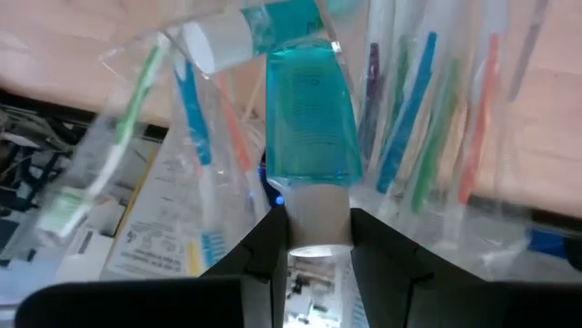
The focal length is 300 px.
how far is it the toothpaste tube @ <309, 128> to the spot at <524, 148>
(Unit: millimeters)
258mm
What is the distance between the spot at <477, 210> and the spot at <123, 261>, measured point to point (millimeters)?
395mm
Is the spot at <477, 210> nearer than 200mm to the camera or not? Write 1 for yes and 0 for no.
0
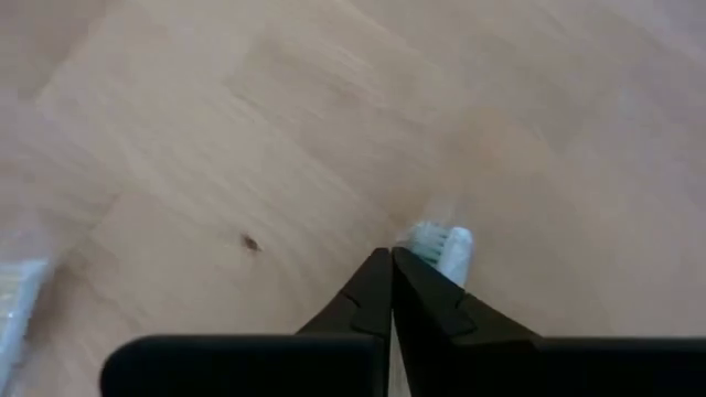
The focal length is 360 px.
how far is it the white-headed wrapped toothbrush @ <445, 247> to the spot at <501, 24>
(Unit: millimeters)
64mm
What is the distance between the spot at <6, 271> and the spot at <382, 60>, measured point to point (millimeters)?
124mm
Is the spot at <357, 67> nearer than 63mm to the camera or not? Write 1 for yes and 0 for no.
0
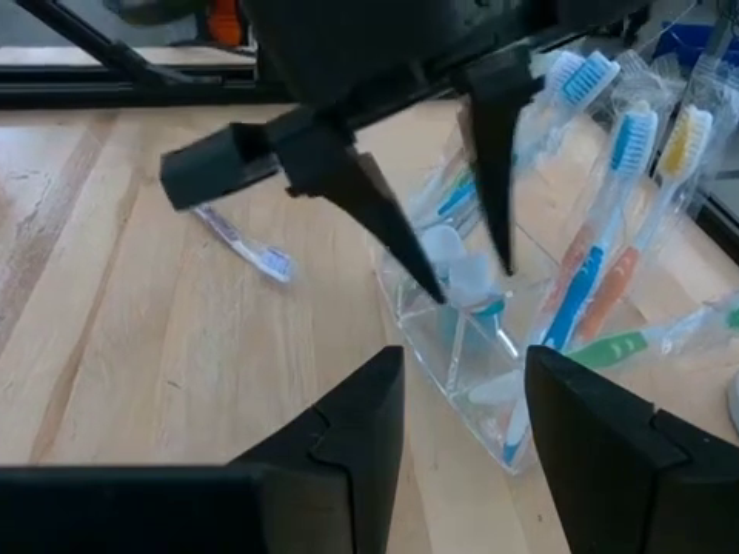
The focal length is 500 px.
how far is it the cup @ <461, 347> to the spot at <159, 345>
(Unit: millimeters)
190mm
What is the distance between the spot at <86, 173> and the spot at <313, 134>, measured point to point (millimeters)?
367mm
Is the cup @ <461, 347> nearer than 140mm to the camera or not? Write 1 for yes and 0 for no.
0
